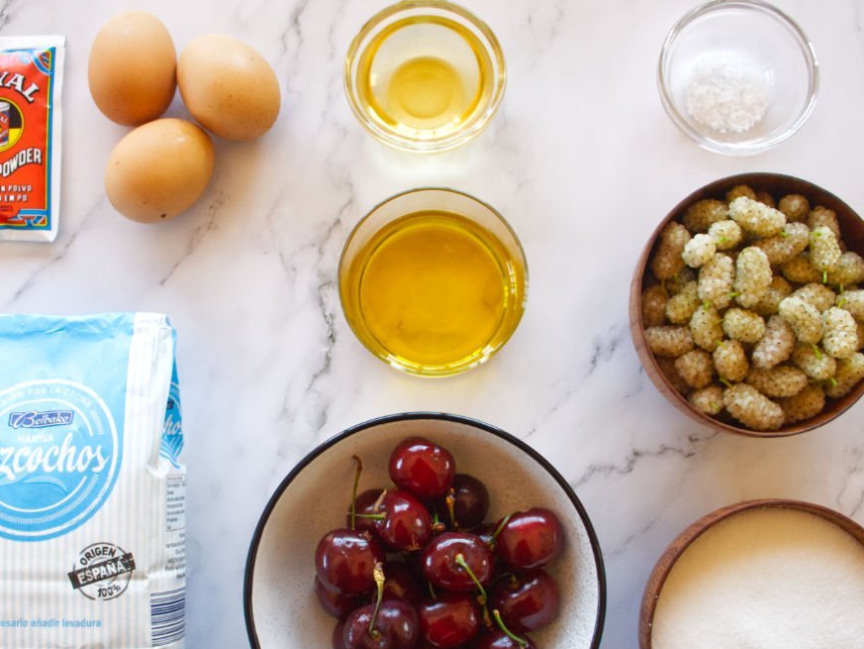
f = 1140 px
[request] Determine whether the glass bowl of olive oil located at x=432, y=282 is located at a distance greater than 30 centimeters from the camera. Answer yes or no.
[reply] Yes.
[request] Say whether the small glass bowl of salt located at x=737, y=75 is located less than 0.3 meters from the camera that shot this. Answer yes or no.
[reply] No.
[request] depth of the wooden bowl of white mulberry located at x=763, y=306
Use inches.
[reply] The wooden bowl of white mulberry located at x=763, y=306 has a depth from the camera of 20.9 inches.
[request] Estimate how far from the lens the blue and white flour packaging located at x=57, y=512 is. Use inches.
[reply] Seen from the camera, the blue and white flour packaging located at x=57, y=512 lies at a depth of 20.0 inches.
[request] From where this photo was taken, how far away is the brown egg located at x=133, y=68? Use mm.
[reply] From the lens, the brown egg located at x=133, y=68 is about 541 millimeters away.
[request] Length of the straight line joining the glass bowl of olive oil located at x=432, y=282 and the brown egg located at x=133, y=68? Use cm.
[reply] The brown egg located at x=133, y=68 lies at a distance from the glass bowl of olive oil located at x=432, y=282 of about 17.5 centimeters.
